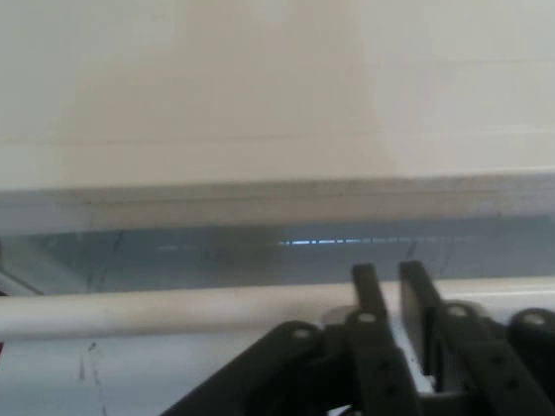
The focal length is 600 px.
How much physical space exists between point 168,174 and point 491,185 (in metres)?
0.140

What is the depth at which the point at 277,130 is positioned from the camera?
0.261m

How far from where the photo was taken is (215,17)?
27.7 cm

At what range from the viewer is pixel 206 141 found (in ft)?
0.845

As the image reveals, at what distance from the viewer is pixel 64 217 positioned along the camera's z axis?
269 mm

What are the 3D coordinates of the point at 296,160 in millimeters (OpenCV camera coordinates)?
(8, -20, 256)

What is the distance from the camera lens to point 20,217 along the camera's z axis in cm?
26.6

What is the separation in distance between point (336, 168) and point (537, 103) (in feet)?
0.319

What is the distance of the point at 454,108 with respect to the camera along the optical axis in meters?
0.268

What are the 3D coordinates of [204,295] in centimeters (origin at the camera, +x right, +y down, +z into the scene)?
(-3.0, 3.6, 24.7)

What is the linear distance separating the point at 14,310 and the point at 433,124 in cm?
19.3

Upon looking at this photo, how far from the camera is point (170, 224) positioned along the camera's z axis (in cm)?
28.1

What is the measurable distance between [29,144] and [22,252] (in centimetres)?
9.0

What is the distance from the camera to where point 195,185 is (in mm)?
253

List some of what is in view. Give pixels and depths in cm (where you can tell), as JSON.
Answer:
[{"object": "door glass", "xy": [213, 257]}, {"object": "handle", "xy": [164, 309], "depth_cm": 24.6}]
